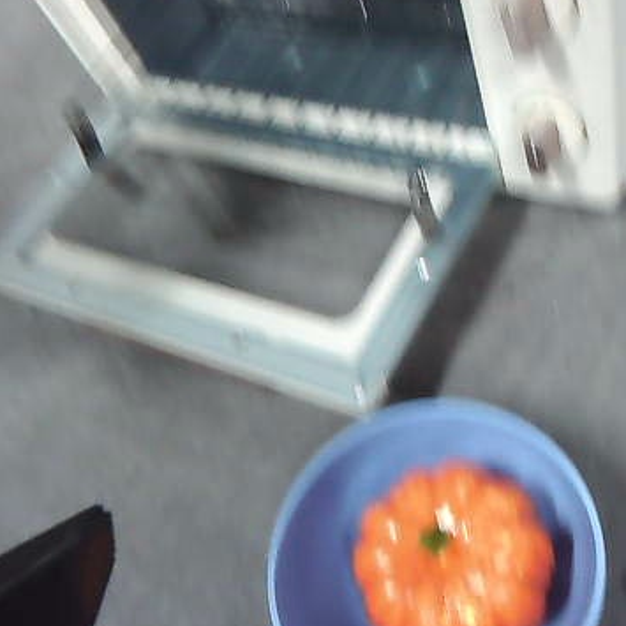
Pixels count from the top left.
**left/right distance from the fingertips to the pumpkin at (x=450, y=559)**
For the pumpkin at (x=450, y=559): 0.018 m to the right.

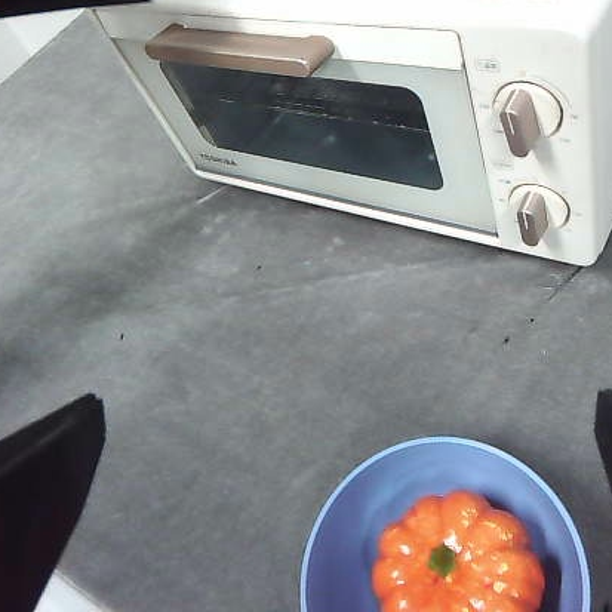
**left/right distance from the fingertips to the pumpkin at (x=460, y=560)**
For the pumpkin at (x=460, y=560): 0.051 m to the right.

